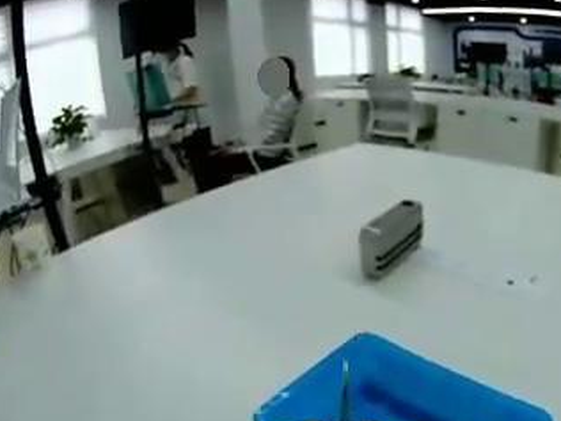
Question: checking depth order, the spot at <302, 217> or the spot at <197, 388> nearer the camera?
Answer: The spot at <197, 388>

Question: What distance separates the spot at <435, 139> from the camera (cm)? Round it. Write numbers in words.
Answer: Two hundred sixty-five centimetres

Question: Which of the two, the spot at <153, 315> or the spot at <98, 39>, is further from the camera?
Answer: The spot at <98, 39>

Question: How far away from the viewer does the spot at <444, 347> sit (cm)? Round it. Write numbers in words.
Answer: Thirty-two centimetres

